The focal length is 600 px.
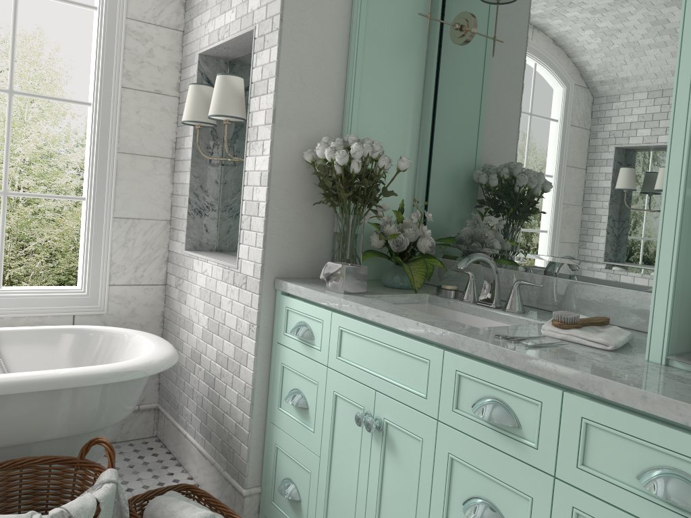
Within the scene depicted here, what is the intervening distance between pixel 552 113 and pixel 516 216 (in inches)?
16.8

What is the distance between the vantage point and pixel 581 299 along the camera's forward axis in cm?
218

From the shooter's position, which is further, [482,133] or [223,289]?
[223,289]

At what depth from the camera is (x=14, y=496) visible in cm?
213

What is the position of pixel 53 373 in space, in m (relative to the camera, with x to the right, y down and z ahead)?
(-1.10, 0.53, 2.26)

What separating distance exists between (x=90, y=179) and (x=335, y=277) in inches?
67.7

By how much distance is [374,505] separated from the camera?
1.99 metres

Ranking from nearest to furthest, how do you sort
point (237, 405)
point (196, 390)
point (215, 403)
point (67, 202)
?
point (237, 405), point (215, 403), point (196, 390), point (67, 202)

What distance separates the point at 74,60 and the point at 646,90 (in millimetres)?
7598

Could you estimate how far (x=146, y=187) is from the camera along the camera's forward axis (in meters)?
3.46

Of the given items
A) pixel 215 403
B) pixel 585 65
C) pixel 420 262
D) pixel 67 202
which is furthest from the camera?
pixel 67 202

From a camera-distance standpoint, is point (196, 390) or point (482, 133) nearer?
point (482, 133)

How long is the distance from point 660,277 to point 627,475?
513 mm

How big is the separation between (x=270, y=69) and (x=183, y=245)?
125 cm

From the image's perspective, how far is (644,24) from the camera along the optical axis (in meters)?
2.04

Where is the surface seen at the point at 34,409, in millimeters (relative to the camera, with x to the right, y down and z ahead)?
(-1180, 664, 2265)

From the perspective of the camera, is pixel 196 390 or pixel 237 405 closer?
pixel 237 405

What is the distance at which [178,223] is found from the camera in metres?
3.44

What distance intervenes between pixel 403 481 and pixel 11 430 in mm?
1476

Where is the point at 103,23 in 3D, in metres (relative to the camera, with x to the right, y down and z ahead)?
(-1.32, -1.15, 3.25)

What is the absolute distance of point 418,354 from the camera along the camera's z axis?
1.85 meters

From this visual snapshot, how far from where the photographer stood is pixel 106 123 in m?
3.31

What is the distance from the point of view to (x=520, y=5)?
8.15 feet
